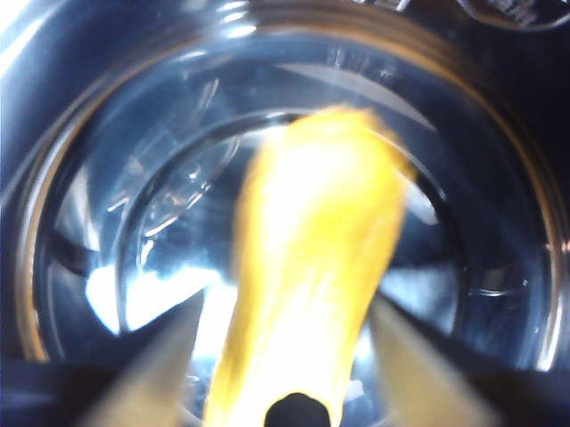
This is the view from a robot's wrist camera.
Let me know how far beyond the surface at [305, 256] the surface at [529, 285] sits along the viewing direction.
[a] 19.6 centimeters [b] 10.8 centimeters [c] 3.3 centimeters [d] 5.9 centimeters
[c]
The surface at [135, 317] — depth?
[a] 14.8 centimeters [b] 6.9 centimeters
[a]
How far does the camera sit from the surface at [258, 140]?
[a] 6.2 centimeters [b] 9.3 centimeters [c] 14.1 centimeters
[c]
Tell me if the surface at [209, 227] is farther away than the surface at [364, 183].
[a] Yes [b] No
[a]
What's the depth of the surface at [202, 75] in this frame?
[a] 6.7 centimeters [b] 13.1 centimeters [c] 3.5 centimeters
[b]
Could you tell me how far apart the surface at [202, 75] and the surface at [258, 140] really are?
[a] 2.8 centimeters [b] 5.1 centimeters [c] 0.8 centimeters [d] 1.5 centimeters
[a]
